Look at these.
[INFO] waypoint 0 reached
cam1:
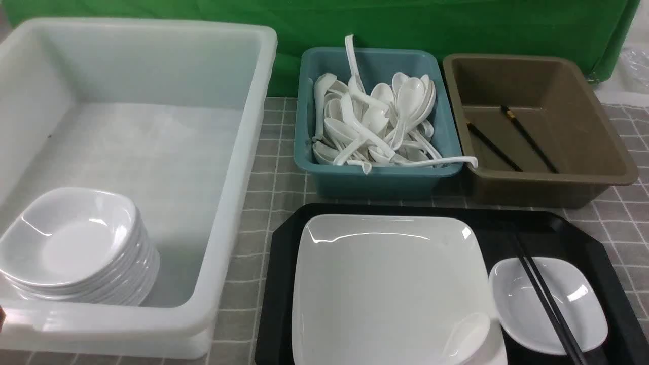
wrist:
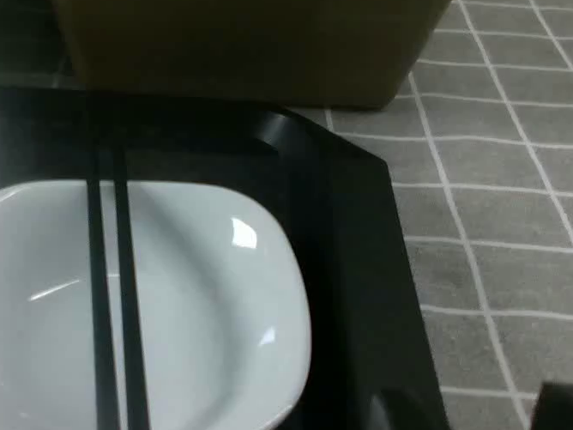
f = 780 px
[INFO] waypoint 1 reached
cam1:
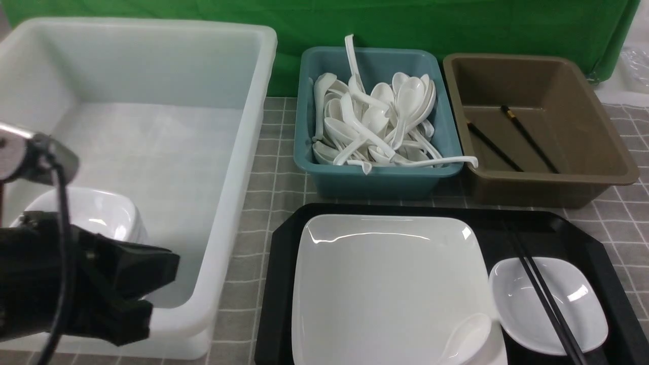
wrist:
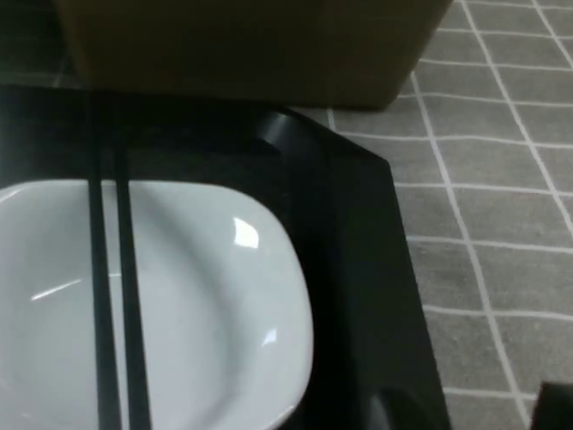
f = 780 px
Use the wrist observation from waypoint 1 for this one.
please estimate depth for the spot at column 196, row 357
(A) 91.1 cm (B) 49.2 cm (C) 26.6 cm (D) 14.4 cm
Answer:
C
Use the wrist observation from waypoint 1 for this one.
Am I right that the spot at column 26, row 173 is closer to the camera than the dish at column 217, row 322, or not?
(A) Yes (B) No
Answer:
B
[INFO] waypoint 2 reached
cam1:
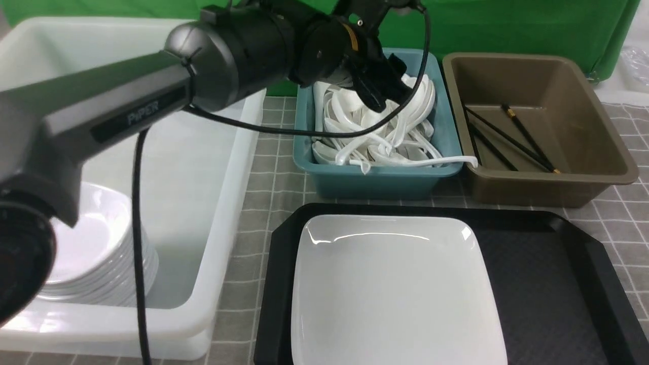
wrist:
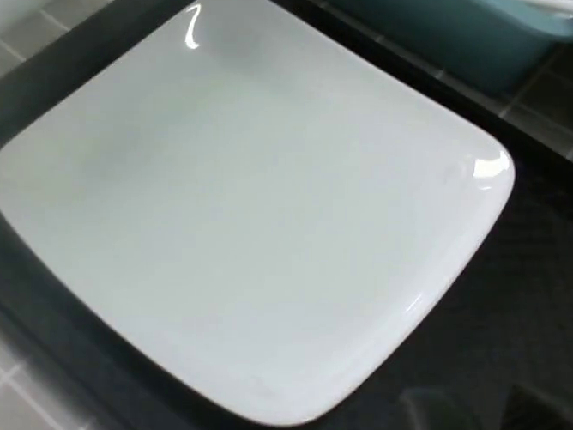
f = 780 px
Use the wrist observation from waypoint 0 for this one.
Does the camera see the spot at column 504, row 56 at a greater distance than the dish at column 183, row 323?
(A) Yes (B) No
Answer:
A
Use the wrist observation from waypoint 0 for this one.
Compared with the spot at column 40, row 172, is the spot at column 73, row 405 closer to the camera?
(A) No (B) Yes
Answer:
B
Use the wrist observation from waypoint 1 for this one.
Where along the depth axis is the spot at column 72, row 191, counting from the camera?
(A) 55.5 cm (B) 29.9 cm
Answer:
B
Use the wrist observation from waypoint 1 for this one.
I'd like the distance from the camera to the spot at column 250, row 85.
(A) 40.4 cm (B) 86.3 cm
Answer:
A
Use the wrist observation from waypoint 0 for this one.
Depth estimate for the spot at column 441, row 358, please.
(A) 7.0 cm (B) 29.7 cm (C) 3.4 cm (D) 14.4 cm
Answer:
B
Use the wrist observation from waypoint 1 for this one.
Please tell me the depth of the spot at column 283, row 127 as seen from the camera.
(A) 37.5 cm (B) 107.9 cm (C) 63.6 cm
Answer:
A
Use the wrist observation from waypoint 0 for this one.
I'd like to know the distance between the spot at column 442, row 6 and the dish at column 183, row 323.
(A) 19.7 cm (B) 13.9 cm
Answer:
A
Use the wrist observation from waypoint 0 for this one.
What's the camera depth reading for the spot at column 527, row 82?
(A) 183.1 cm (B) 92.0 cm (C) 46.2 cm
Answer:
C
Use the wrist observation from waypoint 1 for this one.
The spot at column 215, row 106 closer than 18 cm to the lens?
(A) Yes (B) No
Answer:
B
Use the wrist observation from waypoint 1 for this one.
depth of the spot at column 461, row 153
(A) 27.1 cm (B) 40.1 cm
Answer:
B
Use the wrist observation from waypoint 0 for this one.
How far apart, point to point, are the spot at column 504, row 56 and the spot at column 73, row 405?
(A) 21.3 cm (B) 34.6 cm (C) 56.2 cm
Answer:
B
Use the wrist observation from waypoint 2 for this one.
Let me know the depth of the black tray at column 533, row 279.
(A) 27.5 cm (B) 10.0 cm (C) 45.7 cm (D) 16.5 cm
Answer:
C
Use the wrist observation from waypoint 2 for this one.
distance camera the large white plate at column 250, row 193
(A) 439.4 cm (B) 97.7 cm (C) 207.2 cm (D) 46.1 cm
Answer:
D
